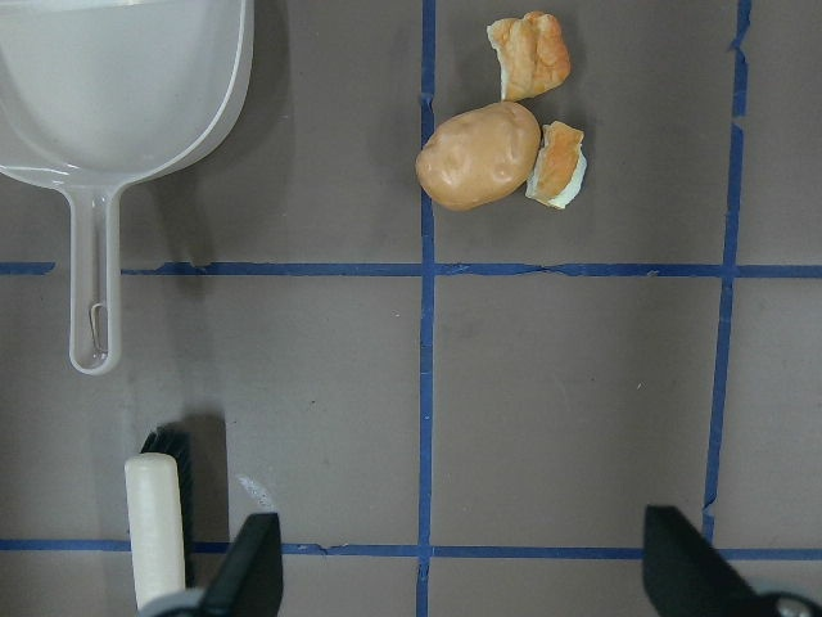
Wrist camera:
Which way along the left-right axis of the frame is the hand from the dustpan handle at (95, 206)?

right

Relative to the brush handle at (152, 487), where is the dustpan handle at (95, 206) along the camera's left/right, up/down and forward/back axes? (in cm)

left 2.2, up 20.4, back 3.7

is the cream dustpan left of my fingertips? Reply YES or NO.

YES

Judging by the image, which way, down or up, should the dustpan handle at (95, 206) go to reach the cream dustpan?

up

